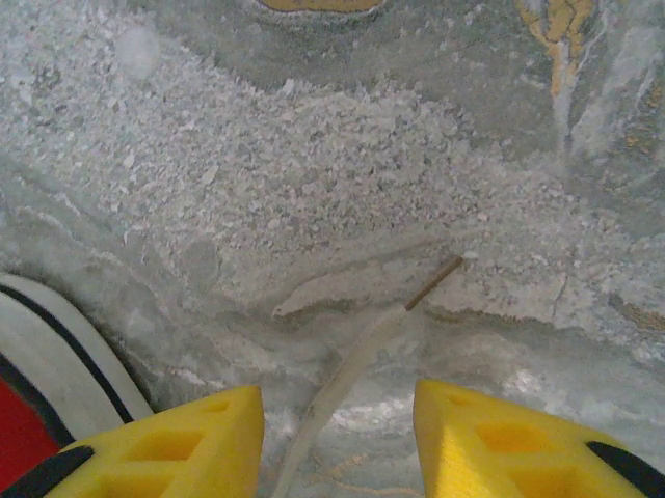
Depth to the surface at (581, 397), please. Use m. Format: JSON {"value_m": 0.098}
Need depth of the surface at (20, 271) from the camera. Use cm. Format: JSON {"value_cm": 12.0}
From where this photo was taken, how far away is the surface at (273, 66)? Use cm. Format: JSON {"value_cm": 9.5}
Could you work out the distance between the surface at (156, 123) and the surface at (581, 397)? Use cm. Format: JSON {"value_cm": 12.6}
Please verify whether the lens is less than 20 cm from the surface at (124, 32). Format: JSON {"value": true}
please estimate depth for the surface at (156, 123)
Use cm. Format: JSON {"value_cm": 10.3}
